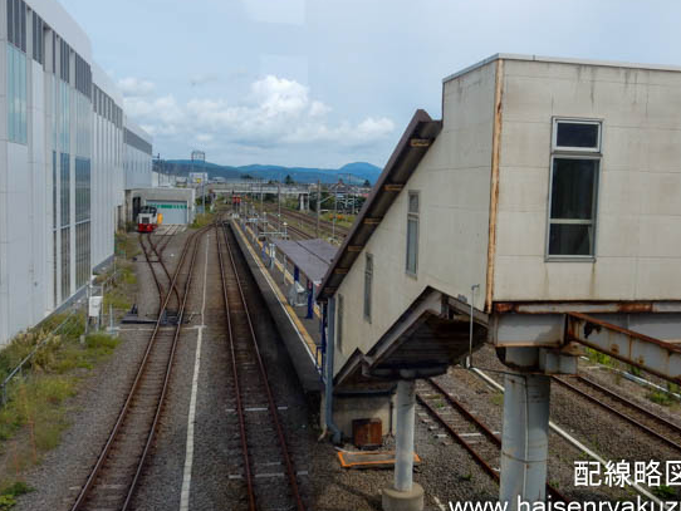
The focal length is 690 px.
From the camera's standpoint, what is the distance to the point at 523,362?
6842mm

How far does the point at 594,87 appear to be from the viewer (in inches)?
237

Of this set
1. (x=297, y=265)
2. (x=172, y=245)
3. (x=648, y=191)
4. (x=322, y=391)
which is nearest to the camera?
(x=648, y=191)

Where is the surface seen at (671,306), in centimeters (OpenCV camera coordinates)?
(322, 50, 661)

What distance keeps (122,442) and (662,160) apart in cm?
1146

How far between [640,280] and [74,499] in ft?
30.8

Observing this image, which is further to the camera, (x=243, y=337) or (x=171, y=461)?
(x=243, y=337)

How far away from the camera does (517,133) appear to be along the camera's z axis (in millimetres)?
5929

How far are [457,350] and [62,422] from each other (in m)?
9.03

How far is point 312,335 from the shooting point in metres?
21.9

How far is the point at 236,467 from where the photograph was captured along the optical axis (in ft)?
41.3

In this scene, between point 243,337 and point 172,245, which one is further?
point 172,245

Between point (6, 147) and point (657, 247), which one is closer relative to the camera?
point (657, 247)

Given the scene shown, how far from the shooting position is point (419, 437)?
46.3 feet

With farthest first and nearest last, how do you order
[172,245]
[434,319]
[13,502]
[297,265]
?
[172,245], [297,265], [13,502], [434,319]

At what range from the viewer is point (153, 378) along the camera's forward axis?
1816cm

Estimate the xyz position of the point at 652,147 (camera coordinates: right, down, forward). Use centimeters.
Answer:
(290, -100, 628)

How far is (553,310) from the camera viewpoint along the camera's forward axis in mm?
6297

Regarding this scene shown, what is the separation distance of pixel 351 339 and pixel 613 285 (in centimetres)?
651

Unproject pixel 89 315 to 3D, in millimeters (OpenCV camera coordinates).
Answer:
(-7969, 1915, 22078)

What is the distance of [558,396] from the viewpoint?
1580cm

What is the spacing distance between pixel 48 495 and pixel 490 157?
9470 mm

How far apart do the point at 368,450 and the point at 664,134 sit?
9599mm
